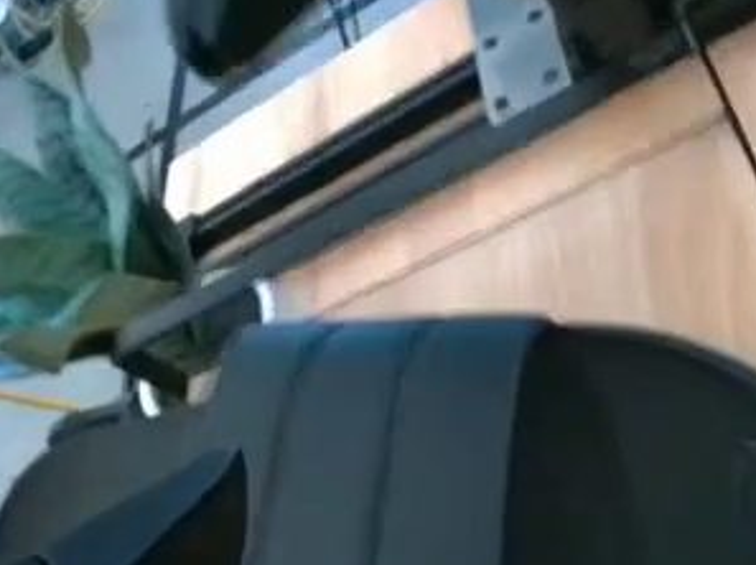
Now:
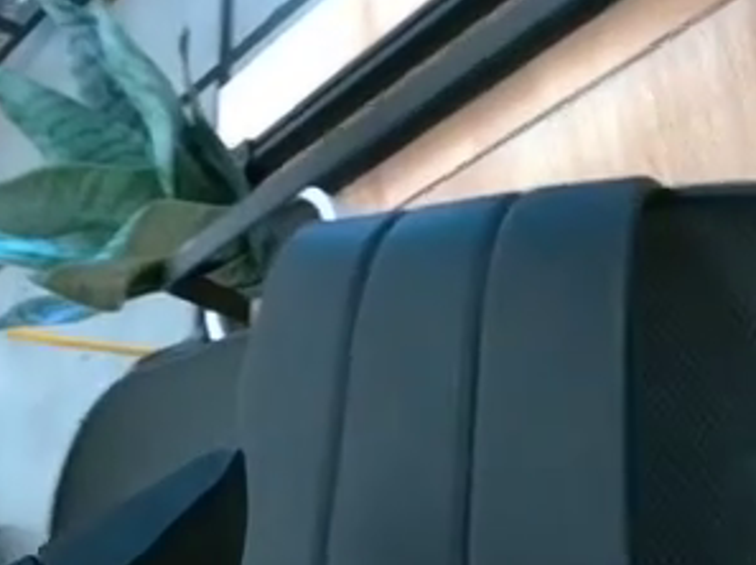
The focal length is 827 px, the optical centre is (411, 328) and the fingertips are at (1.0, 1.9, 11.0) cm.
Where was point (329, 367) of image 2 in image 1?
[266, 457]
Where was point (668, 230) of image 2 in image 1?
[556, 362]
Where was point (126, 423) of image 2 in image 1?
[66, 480]
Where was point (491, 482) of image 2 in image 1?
out of view
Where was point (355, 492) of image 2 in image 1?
out of view
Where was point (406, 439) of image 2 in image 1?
[326, 527]
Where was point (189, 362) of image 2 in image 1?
[130, 433]
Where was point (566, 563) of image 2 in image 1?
out of view
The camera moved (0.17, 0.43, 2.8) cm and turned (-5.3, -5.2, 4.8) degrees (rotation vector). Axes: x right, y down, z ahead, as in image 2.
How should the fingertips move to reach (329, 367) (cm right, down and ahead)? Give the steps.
In image 1: (266, 457)
Lens distortion: small
With the camera's turn undone = (266, 457) rotated by (5.3, 5.2, -4.8) degrees = (351, 387)
Shift in x = 351 − 329 = 22 px
Pixels from centre = 351 − 411 = -60 px
Depth = (focal length × move right − pixels from centre × move ahead) ÷ shift = (827 × 0.17 − (-60) × 2.8) ÷ 22 = (140.59 − (-168)) ÷ 22 = 308.59 ÷ 22 = 14.0 cm
Right of the camera = (x − centre x) × depth ÷ focal length = (329 − 411) × 14.0 ÷ 827 = -1.4 cm
Down from the camera = (y − centre y) × depth ÷ focal length = (367 − 328) × 14.0 ÷ 827 = 0.7 cm
Offset = (right, down, depth) − fingertips = (-1.4, 0.7, 14.0) − (1.0, 1.9, 11.0) = (-2.4, -1.2, 3.0) cm
Is that point where the fingertips would close? no
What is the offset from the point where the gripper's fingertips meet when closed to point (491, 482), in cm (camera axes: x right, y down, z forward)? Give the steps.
In image 1: out of view, so can't triangulate
Depth ≈ 12.5 cm
Right of the camera = (x − centre x) × depth ÷ focal length = (491 − 411) × 12.5 ÷ 827 = 1.2 cm
Down from the camera = (y − centre y) × depth ÷ focal length = (482 − 328) × 12.5 ÷ 827 = 2.3 cm
Offset = (right, down, depth) − fingertips = (1.2, 2.3, 12.5) − (1.0, 1.9, 11.0) = (0.2, 0.4, 1.5) cm
Is that point where the fingertips would close? maybe
